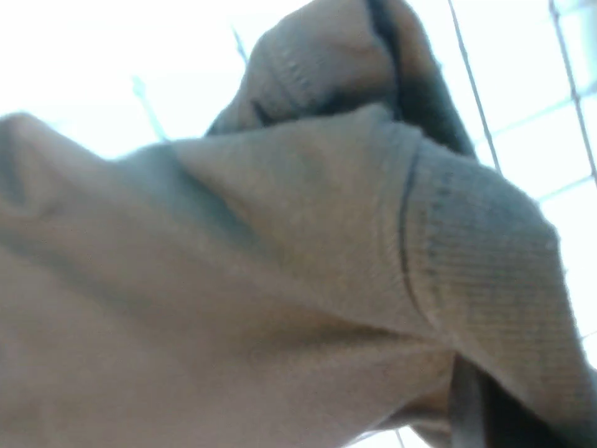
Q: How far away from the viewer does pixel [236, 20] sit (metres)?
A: Depth: 0.237 m.
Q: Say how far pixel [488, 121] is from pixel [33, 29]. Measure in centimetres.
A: Estimated: 20.0 cm.
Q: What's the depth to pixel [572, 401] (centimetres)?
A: It's 7.8 cm away.
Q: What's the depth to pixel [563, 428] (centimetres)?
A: The camera is 7.9 cm from pixel [563, 428].
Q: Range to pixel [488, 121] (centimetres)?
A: That's 26.7 cm.
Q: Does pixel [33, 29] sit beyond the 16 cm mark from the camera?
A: Yes.
